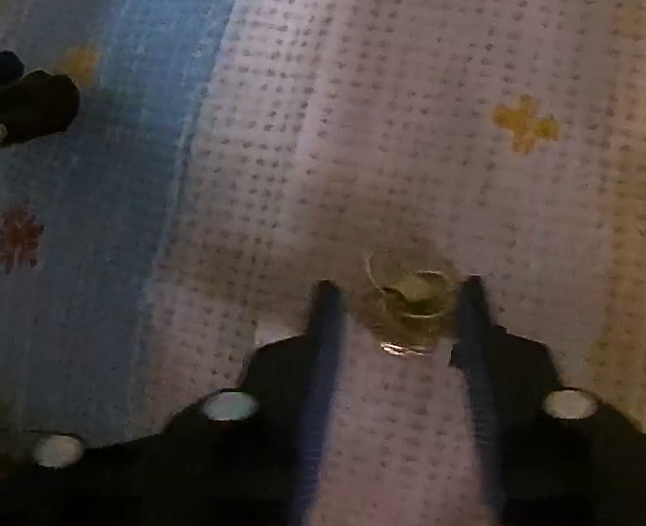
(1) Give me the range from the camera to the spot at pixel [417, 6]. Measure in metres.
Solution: 0.135 m
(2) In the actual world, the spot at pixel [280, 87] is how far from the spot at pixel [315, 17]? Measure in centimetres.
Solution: 2.2 cm
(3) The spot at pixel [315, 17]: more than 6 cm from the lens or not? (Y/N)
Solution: Y
